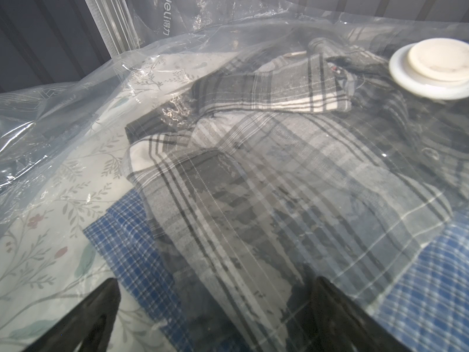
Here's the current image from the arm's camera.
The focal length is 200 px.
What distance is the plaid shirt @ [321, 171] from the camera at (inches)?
about 4.8 inches
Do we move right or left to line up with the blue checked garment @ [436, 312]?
right
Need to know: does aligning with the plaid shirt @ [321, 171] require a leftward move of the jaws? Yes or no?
no
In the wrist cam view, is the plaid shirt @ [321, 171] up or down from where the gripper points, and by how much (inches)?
up by 1.4 inches
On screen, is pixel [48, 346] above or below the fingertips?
below
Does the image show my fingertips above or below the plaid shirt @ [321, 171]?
below
